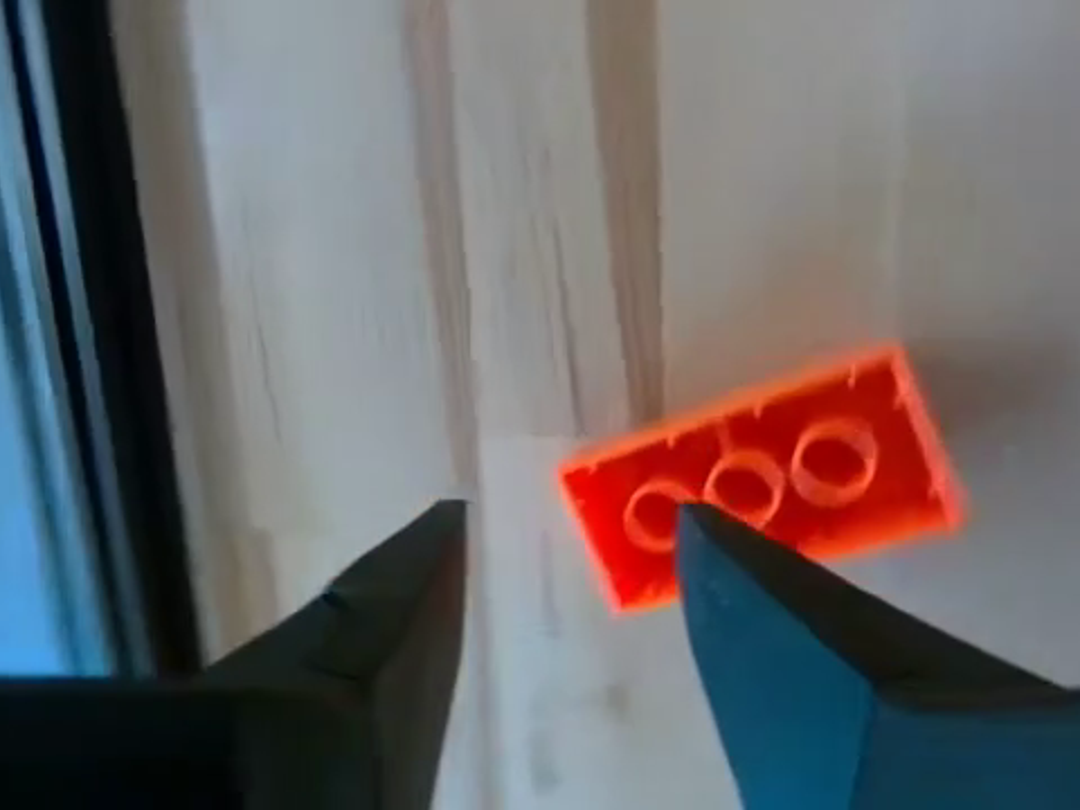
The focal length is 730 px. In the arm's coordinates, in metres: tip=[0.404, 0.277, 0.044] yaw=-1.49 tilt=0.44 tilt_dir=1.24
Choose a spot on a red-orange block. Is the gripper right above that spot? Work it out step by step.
Red-orange block: at (761, 471)
Spot straight below the gripper: (634, 490)
Offset right in the picture: about 0.022 m
Offset up in the picture: about 0.006 m
Picture right, in the arm's axes = (cos(yaw), sin(yaw)) = (cos(-1.49), sin(-1.49)) = (0.081, -0.997)
Picture up, in the arm's axes = (-sin(yaw), cos(yaw)) = (0.997, 0.081)
Move = offset right * picture right + offset up * picture up = 0.022 * (0.081, -0.997) + 0.006 * (0.997, 0.081) = (0.008, -0.021) m
Goal = tip + move = (0.404, 0.277) + (0.008, -0.021) = (0.412, 0.256) m
Distance to move = sqrt(0.008^2 + (-0.021)^2) = 0.022 m
Lined up (within 0.02 m)? 0.022 >= 0.02, so no
